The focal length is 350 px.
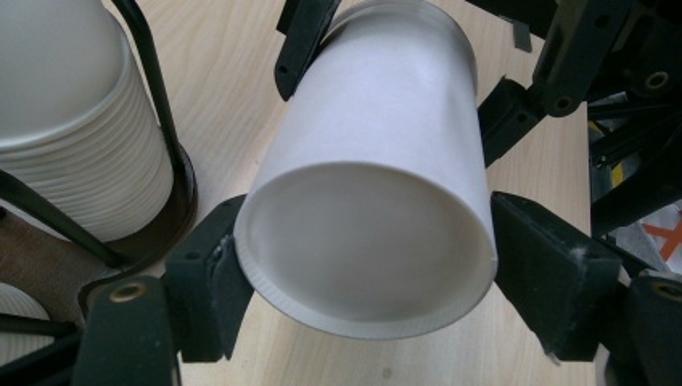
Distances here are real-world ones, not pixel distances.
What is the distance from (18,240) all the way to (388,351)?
0.702 feet

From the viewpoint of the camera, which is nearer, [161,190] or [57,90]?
[57,90]

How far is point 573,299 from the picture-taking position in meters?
0.067

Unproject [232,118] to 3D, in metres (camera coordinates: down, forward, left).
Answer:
(-0.055, 0.255, 0.080)

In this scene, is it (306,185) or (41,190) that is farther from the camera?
(41,190)

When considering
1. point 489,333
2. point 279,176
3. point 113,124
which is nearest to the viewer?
point 279,176

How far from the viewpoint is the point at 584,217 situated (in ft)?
1.004

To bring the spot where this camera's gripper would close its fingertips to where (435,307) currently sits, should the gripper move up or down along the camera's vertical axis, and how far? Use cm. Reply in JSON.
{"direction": "down", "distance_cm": 1.9}

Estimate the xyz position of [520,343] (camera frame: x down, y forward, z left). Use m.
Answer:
(0.104, 0.239, -0.124)

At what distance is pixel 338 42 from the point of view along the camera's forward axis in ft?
0.310

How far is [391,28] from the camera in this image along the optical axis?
0.308ft

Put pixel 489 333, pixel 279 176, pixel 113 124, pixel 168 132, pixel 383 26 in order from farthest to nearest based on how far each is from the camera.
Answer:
pixel 489 333 > pixel 168 132 > pixel 113 124 > pixel 383 26 > pixel 279 176

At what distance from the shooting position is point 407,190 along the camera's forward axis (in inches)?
2.51

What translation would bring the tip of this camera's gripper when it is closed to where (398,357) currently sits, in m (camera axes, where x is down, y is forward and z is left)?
(0.094, 0.101, -0.025)

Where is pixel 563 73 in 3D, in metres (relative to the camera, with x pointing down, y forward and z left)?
(-0.034, 0.097, -0.062)

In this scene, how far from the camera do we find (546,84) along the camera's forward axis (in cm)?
10.3

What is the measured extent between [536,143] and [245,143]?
26.6cm

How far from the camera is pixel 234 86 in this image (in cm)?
26.7

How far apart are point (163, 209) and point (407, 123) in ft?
0.601

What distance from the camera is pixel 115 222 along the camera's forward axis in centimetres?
17.4

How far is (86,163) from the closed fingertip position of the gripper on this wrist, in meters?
0.108

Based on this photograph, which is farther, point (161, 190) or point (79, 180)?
point (161, 190)

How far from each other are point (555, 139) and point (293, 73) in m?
0.331

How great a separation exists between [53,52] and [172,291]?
83 mm

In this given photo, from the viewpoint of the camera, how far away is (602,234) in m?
0.535

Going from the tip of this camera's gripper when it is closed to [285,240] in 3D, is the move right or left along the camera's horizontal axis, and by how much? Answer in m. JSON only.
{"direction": "left", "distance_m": 0.022}

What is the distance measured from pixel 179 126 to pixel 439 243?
224 mm
